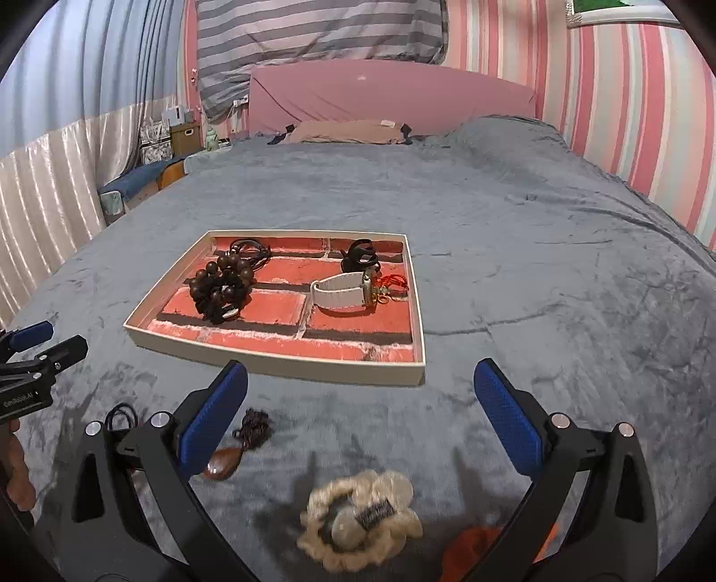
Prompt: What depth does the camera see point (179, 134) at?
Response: 61.5 inches.

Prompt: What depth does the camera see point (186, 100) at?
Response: 62.1 inches.

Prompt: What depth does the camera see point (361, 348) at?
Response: 10.9 inches.

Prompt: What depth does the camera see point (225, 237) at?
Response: 16.9 inches.

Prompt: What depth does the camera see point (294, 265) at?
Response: 15.7 inches.

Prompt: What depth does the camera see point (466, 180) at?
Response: 32.1 inches.

